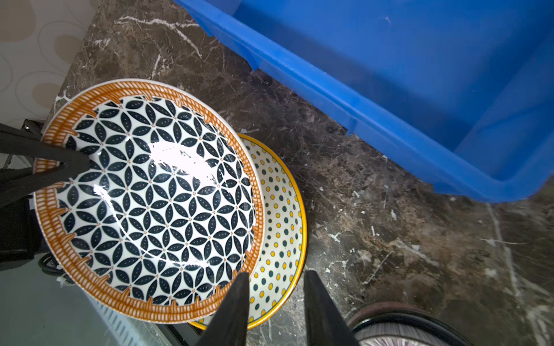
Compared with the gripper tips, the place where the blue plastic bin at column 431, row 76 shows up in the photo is higher.
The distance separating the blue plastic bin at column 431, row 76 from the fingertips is 0.25 m.
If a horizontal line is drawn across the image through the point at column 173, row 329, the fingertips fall above it.
